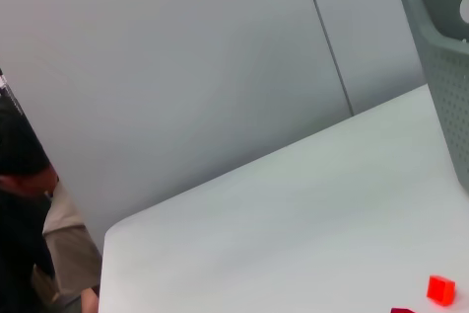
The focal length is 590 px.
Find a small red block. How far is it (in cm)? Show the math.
Position in the image: (439, 287)
Edge pixels: (428, 288), (455, 293)
Apparent span = sqrt((455 - 428)^2 + (293 - 288)^2) = 27 px
Physical span: about 1.9 cm
Depth = focal length * physical span / apparent span = 590 * 1.9 / 27 = 41.5 cm
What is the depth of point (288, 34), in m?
0.81
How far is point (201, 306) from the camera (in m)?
0.53
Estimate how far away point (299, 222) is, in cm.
60.3
